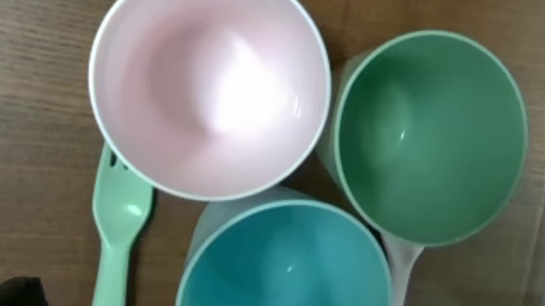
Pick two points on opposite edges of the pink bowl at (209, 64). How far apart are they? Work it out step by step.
Actual size ≈ 7.5 cm
Edge pixels: (89, 81), (328, 81)
Size in the image = 328 - 89 = 239 px
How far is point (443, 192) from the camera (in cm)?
23.5
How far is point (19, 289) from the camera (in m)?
0.09
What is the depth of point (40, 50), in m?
0.24
